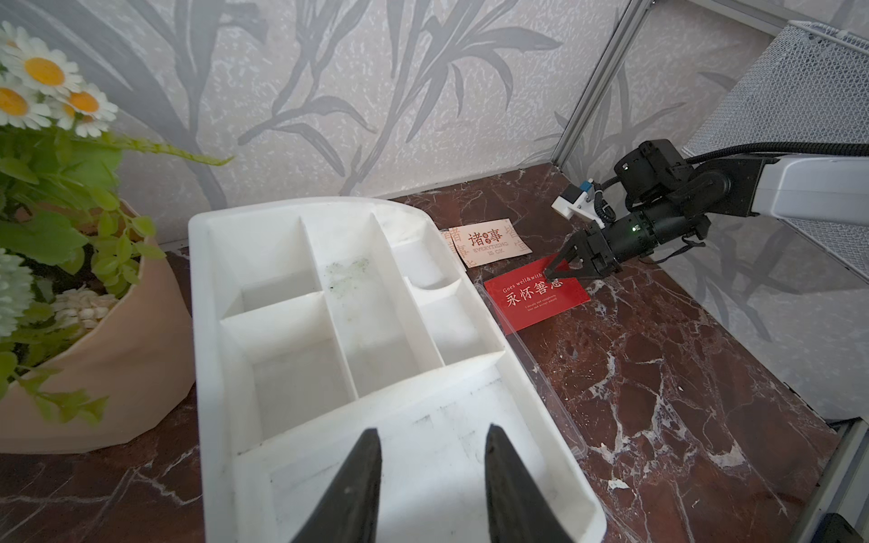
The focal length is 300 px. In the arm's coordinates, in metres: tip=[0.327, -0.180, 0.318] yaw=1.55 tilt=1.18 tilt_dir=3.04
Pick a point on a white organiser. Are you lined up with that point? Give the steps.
White organiser: pixel (348, 334)
Spot straight below the gripper: (400, 487)
Offset right in the picture ~ -0.044 m
Offset up in the picture ~ 0.085 m
Picture right, in the arm's axes = (cos(yaw), sin(yaw)) = (cos(1.55), sin(1.55)) = (0.021, 1.000)
Picture up, in the arm's axes = (-sin(yaw), cos(yaw)) = (-1.000, 0.021)
Move = offset right * picture right + offset up * picture up = -0.044 * (0.021, 1.000) + 0.085 * (-1.000, 0.021) = (-0.086, -0.042) m
Target = tip + move = (0.327, -0.180) + (-0.086, -0.042) = (0.241, -0.222) m
Distance to move = sqrt((-0.086)**2 + (-0.042)**2) = 0.096 m
Lined up (within 0.02 m)? 0.096 >= 0.02, so no
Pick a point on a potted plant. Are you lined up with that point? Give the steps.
Potted plant: pixel (95, 317)
Spot straight below the gripper: (400, 487)
Offset right in the picture ~ -0.229 m
Offset up in the picture ~ 0.096 m
Picture right, in the arm's axes = (cos(yaw), sin(yaw)) = (cos(1.55), sin(1.55)) = (0.021, 1.000)
Picture up, in the arm's axes = (-sin(yaw), cos(yaw)) = (-1.000, 0.021)
Move = offset right * picture right + offset up * picture up = -0.229 * (0.021, 1.000) + 0.096 * (-1.000, 0.021) = (-0.101, -0.227) m
Target = tip + move = (0.327, -0.180) + (-0.101, -0.227) = (0.226, -0.407) m
Distance to move = sqrt((-0.101)**2 + (-0.227)**2) = 0.248 m
Lined up (within 0.02 m)? 0.248 >= 0.02, so no
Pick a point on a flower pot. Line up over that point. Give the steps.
Flower pot: pixel (128, 363)
Spot straight below the gripper: (400, 487)
Offset right in the picture ~ -0.222 m
Offset up in the picture ~ 0.083 m
Picture right, in the arm's axes = (cos(yaw), sin(yaw)) = (cos(1.55), sin(1.55)) = (0.021, 1.000)
Picture up, in the arm's axes = (-sin(yaw), cos(yaw)) = (-1.000, 0.021)
Move = offset right * picture right + offset up * picture up = -0.222 * (0.021, 1.000) + 0.083 * (-1.000, 0.021) = (-0.088, -0.220) m
Target = tip + move = (0.327, -0.180) + (-0.088, -0.220) = (0.239, -0.400) m
Distance to move = sqrt((-0.088)**2 + (-0.220)**2) = 0.237 m
Lined up already (within 0.02 m)? 0.237 >= 0.02, so no
